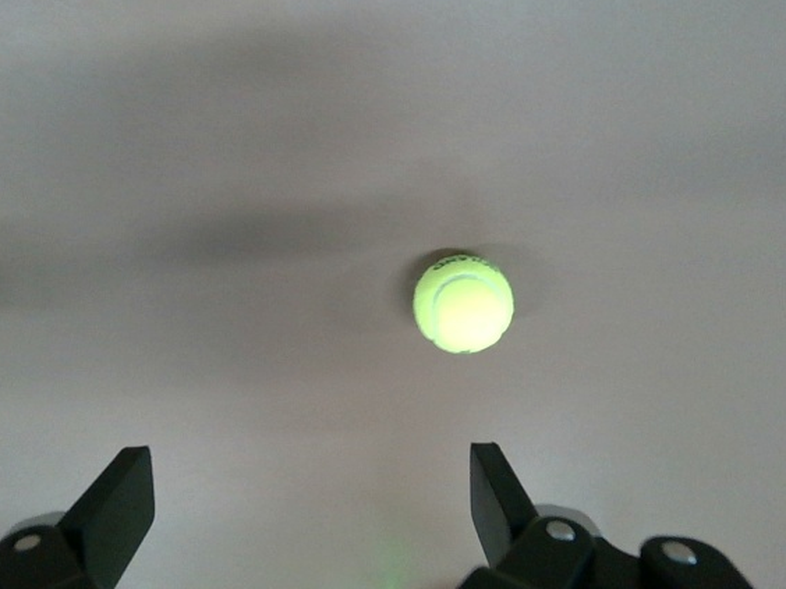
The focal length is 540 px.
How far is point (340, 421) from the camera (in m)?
0.470
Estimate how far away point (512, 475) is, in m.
0.127
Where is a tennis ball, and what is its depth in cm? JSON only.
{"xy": [463, 304], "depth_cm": 34.8}
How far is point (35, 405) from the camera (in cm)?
48.0
